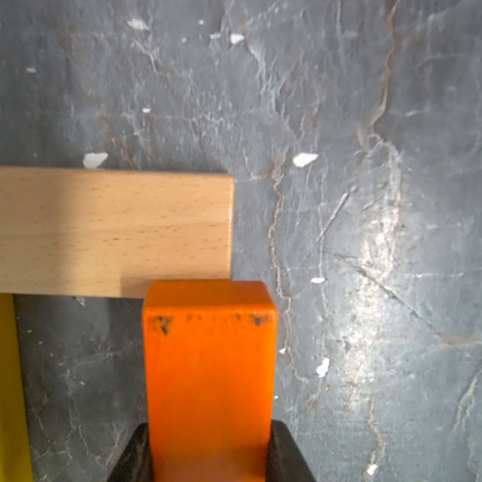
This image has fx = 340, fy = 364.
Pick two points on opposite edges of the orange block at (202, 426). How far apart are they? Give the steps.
Physical size ≈ 2.8 cm
Edges: (149, 426), (270, 426)
Size in pixels = 270 - 149 = 121 px
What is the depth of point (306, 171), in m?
0.092
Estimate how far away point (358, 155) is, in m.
0.090
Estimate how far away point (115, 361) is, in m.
0.105
